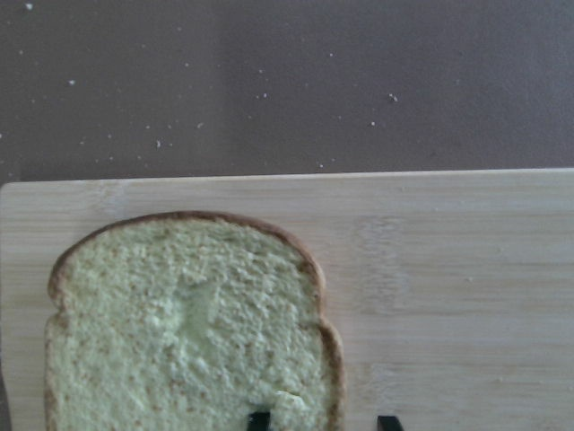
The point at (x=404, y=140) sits 0.18 meters from the camera.
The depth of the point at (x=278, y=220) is 0.17 meters.
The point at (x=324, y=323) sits 0.16 meters from the camera.
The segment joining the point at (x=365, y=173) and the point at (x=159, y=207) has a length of 0.09 meters.
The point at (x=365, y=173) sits 0.16 meters from the camera.
